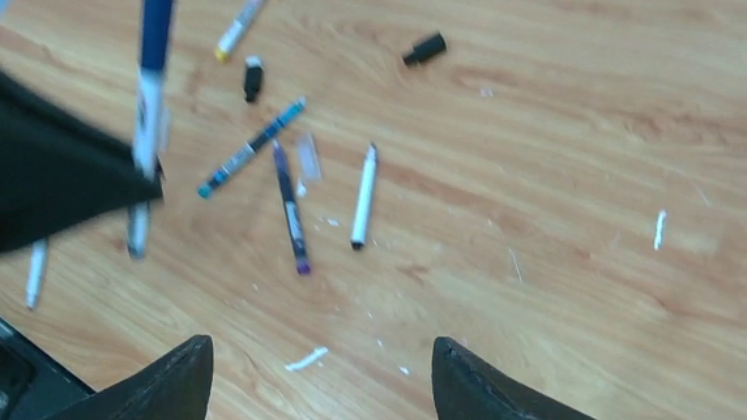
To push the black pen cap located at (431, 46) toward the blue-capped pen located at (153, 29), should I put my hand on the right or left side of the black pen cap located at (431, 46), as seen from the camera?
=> right
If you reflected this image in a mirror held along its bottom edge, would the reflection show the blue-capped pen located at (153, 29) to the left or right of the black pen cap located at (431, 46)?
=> left
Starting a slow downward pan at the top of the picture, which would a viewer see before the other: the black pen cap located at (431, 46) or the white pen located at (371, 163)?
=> the black pen cap
